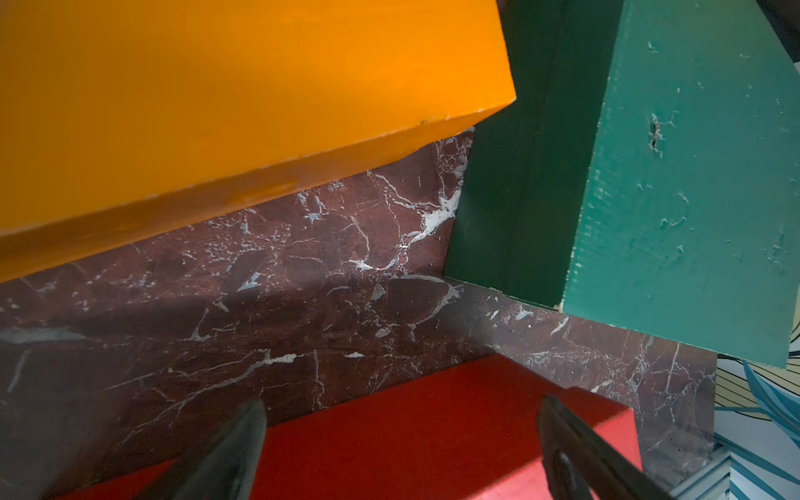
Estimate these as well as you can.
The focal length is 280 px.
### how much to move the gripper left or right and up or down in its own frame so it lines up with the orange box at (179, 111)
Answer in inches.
left: 2.4 in, up: 3.3 in

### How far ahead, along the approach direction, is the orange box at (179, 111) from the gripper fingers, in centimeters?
approximately 2.2 cm

